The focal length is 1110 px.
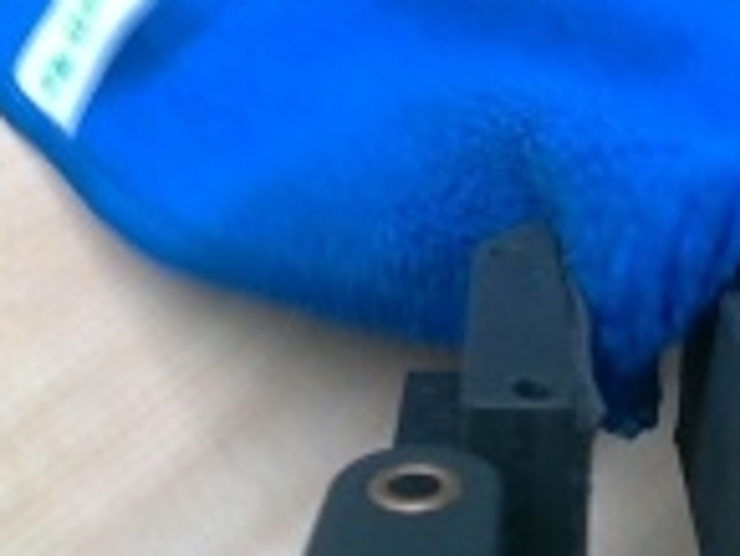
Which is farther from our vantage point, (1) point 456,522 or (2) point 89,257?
(2) point 89,257

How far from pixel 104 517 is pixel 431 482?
92 millimetres

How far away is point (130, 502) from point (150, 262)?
0.123 ft

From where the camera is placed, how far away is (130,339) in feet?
0.549

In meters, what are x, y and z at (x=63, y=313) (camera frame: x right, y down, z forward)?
(-0.045, 0.005, 0.172)

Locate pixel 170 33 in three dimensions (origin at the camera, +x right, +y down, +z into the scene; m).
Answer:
(-0.033, -0.041, 0.191)

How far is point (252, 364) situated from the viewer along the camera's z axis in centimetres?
16.0

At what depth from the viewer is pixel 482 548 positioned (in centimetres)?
6.5

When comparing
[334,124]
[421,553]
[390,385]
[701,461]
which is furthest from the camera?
[334,124]

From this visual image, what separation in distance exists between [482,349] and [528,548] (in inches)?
0.61

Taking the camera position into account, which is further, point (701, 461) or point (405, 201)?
point (405, 201)

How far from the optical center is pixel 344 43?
18.3cm

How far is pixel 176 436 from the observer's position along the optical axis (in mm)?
158

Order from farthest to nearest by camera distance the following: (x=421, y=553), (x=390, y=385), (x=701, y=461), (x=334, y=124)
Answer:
1. (x=334, y=124)
2. (x=390, y=385)
3. (x=701, y=461)
4. (x=421, y=553)

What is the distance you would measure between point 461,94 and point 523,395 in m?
0.098

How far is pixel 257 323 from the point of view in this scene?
0.164 metres

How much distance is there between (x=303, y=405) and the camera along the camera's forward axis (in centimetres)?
15.6

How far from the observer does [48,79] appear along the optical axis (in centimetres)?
18.8

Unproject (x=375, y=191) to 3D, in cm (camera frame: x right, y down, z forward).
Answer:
(0.1, -1.3, 16.3)

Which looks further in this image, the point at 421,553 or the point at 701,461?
the point at 701,461

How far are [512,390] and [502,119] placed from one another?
3.56 inches

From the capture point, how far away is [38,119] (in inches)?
7.29
